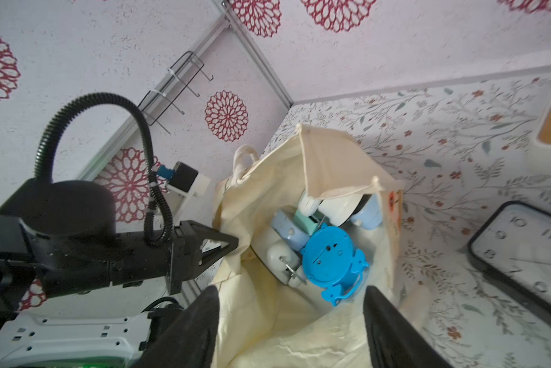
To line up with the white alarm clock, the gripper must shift right.
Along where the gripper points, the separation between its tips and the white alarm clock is 13.0 centimetres.
